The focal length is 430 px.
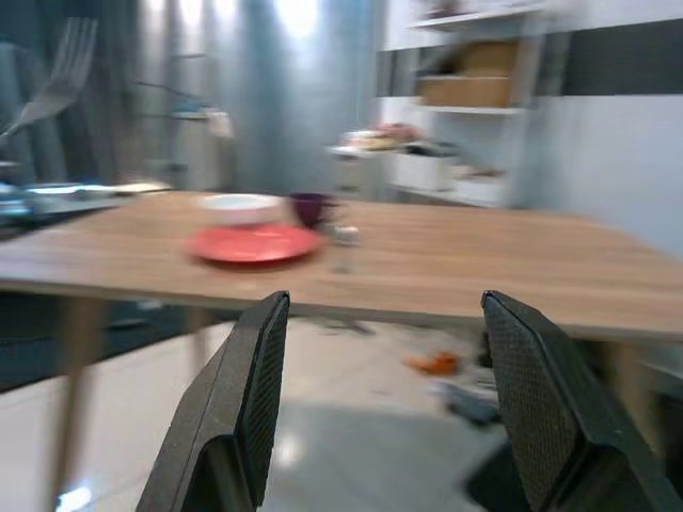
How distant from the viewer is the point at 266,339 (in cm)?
8.1

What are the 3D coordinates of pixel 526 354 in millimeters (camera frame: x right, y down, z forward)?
(36, 21, 83)

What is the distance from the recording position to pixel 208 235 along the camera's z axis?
741 mm

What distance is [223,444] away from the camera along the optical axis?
6.7 cm

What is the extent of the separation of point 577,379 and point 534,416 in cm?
1.3

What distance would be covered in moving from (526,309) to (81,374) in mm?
786

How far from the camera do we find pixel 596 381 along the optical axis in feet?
0.236

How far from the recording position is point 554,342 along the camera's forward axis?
8.0cm

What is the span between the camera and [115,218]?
89.5cm

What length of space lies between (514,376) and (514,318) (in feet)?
0.039

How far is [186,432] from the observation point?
0.219ft

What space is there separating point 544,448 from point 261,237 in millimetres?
697

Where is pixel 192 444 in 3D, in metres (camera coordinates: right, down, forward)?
(-0.023, 0.030, 0.065)

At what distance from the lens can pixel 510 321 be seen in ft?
0.294

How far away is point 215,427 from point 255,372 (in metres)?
0.012

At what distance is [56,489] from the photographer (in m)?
0.745

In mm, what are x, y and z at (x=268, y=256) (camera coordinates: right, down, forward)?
(-112, 12, 662)
